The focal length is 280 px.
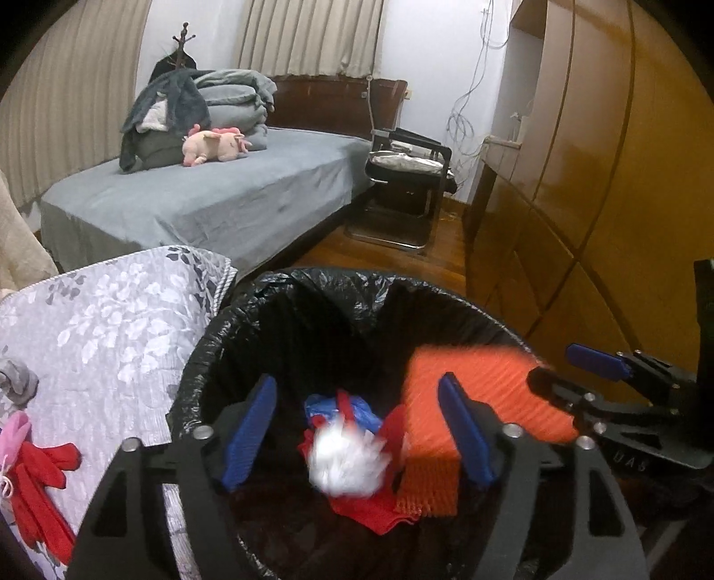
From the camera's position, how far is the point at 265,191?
822mm

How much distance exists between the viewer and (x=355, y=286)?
0.277 m

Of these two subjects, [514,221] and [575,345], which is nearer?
[575,345]

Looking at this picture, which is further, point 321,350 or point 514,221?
point 514,221

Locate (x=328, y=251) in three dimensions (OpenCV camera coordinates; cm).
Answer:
(-14.3, -26.4, 135.5)

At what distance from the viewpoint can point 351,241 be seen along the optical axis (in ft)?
4.881

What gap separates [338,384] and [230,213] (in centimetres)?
62.5

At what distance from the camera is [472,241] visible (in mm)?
1492

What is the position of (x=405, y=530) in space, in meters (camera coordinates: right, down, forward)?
(0.047, 0.218, 0.193)

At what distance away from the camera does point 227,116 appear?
3.168 feet

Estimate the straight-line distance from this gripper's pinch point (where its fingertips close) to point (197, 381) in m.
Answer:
0.107

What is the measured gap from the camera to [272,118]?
2035 millimetres

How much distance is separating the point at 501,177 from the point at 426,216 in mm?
783

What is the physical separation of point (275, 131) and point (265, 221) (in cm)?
142.8

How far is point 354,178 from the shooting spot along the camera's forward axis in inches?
59.12

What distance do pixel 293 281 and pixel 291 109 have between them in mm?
2478

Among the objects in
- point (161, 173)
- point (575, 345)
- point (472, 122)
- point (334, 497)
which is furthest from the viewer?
point (472, 122)

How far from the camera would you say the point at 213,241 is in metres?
0.667

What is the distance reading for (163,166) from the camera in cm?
96.1

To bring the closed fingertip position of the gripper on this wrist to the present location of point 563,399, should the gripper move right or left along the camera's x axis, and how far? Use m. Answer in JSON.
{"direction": "right", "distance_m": 0.115}

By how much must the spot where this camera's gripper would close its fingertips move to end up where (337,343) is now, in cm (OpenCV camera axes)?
(-2.0, 0.6, 15.3)

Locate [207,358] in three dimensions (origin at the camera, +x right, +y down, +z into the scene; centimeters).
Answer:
(-10.4, 3.8, 16.8)

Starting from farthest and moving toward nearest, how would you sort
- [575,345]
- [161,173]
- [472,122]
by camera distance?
[472,122] → [161,173] → [575,345]

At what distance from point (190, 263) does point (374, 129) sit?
1.193 m

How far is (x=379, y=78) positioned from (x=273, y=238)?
1783mm

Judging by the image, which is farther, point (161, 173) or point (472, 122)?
point (472, 122)

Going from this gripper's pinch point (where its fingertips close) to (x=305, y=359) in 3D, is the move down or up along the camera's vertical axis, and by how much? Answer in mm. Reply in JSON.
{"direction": "down", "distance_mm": 24}
